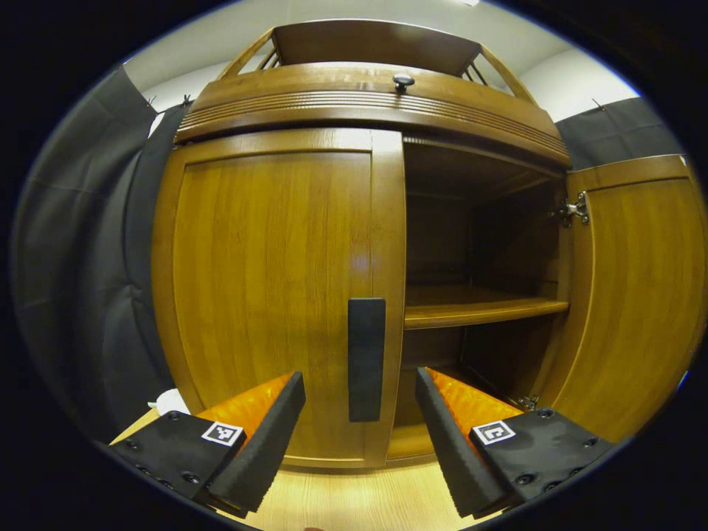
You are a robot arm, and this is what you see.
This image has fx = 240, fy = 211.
### In this picture, how far from the camera is the surface at 380,216? Report lengths in inches.
8.5

### Tell me how far it is between the bare shelf at pixel 478,310 and the black vertical handle at pixel 366,359. Report lengths in inches.
6.0

### How far is the wooden shoe cabinet at pixel 367,103 away from the surface at 297,189? Report lengths in inches.
5.3

### hey which is further back, the bare shelf at pixel 478,310 or the wooden shoe cabinet at pixel 367,103
bare shelf

### What's the camera depth reading for the black vertical handle at pixel 366,359? Report lengths in inches.
7.5

### What's the camera's distance to the surface at 290,246? Report lengths in inches.
8.3

### Please compare the surface at 358,96 and the surface at 442,365 and say which is nearer to the camera.
surface at 358,96

